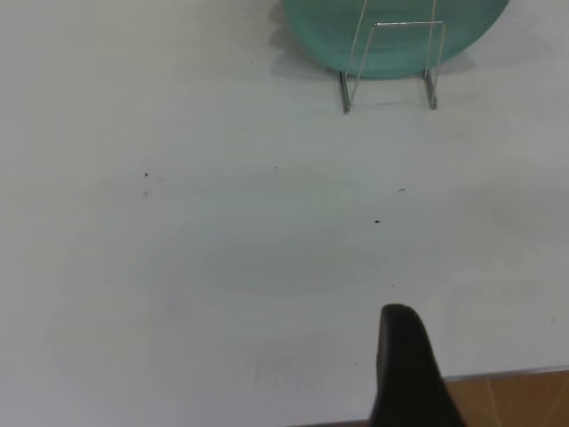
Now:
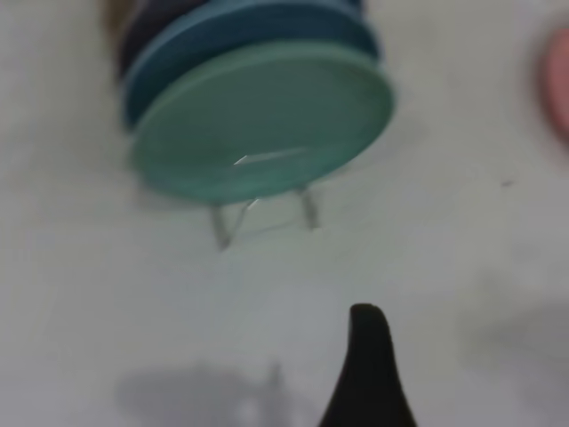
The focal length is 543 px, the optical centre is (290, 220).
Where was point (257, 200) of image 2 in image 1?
[380, 81]
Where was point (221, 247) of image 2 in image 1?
[343, 112]
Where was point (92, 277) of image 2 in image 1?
[228, 116]
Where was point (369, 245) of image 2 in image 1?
[485, 130]
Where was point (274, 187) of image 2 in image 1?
[398, 66]
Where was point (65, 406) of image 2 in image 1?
[185, 206]
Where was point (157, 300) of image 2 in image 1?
[278, 142]
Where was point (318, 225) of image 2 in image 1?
[436, 107]
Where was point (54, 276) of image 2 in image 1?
[198, 111]
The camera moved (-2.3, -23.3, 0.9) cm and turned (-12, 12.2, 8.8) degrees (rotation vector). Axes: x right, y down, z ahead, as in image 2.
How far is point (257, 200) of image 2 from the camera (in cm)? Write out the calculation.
In image 1: (380, 81)
Lens distortion: small
With the camera's turn undone = (380, 81) rotated by (12, -12.2, -8.8) degrees = (233, -51)
Disparity in y = -51 - 200 = -251 px
Pixels from centre = -51 - 220 = -271 px
Depth = (focal length * move down - pixels from centre * move ahead) / disparity = (543 * (-23.3) - (-271) * 0.9) / (-251) = (-12651.9 - (-243.9)) / (-251) = -12408 / (-251) = 49.4 cm
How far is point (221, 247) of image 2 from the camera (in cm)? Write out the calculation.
In image 1: (343, 112)
Lens distortion: small
With the camera's turn undone = (343, 112) rotated by (12, -12.2, -8.8) degrees = (199, -13)
Disparity in y = -13 - 247 = -260 px
Pixels from centre = -13 - 220 = -233 px
Depth = (focal length * move down - pixels from centre * move ahead) / disparity = (543 * (-23.3) - (-233) * 0.9) / (-260) = (-12651.9 - (-209.7)) / (-260) = -12442.2 / (-260) = 47.9 cm
